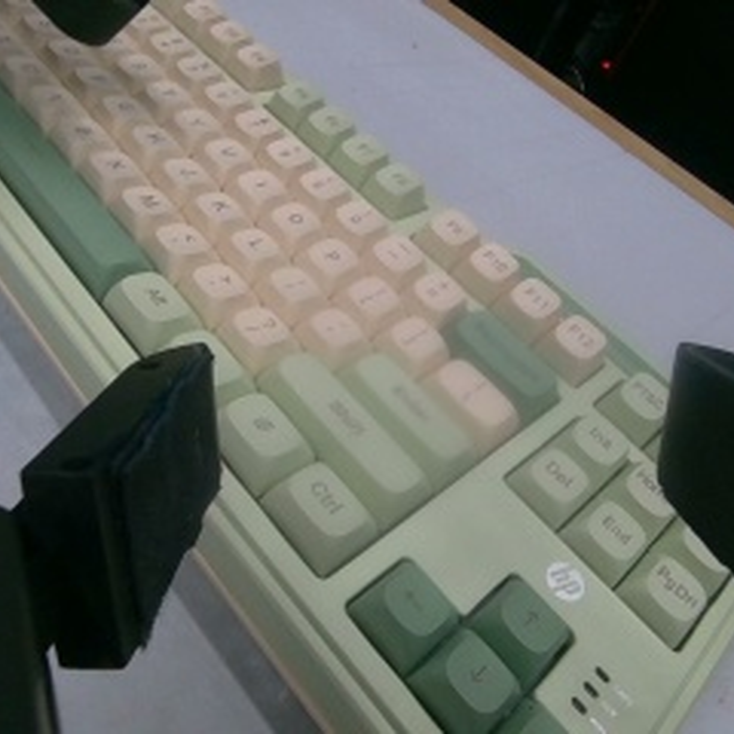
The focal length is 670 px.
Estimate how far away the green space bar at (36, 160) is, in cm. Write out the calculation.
True span ~ 1.7 cm
Opposite edges: (8, 183), (53, 147)
Span in pixels = sqrt((53 - 8)**2 + (183 - 147)**2) = 58 px
Distance from the camera = focal length * true span / span in pixels = 670 * 1.7 / 58 = 19.6 cm
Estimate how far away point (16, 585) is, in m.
0.058
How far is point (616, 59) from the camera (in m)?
1.801
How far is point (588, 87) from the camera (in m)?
1.863
